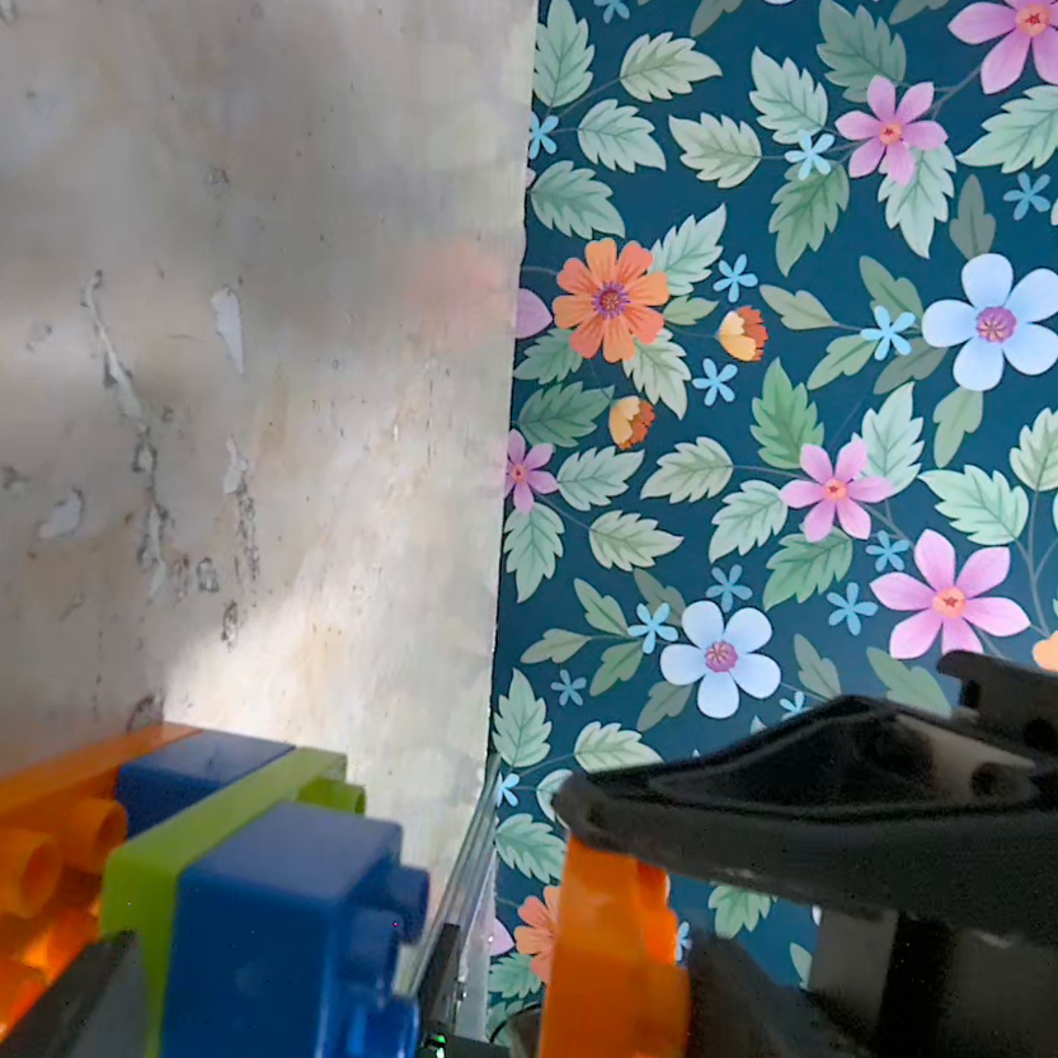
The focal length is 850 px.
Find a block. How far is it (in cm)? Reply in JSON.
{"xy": [290, 1034], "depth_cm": 8.7}
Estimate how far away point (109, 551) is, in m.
0.149
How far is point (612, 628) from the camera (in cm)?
73.0
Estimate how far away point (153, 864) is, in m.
0.093
